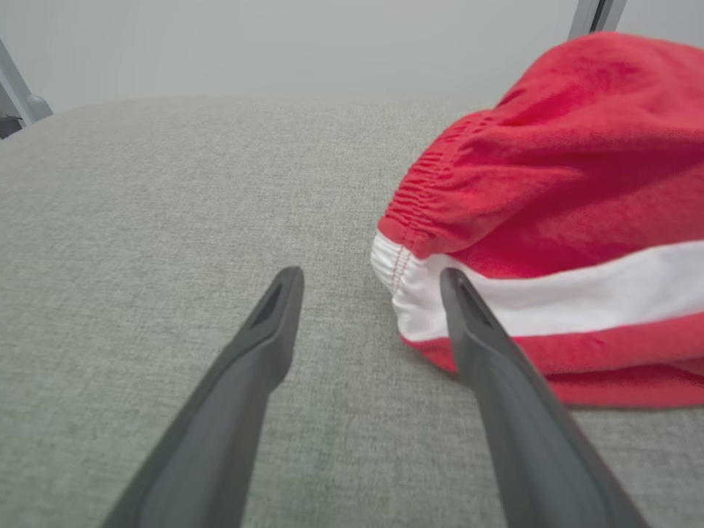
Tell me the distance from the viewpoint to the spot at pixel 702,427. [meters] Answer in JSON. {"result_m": 0.100}
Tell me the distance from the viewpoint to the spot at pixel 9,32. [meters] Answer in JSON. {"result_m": 0.641}
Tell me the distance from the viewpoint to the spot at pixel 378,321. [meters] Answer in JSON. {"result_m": 0.137}
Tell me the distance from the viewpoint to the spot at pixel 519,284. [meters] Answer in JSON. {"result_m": 0.104}
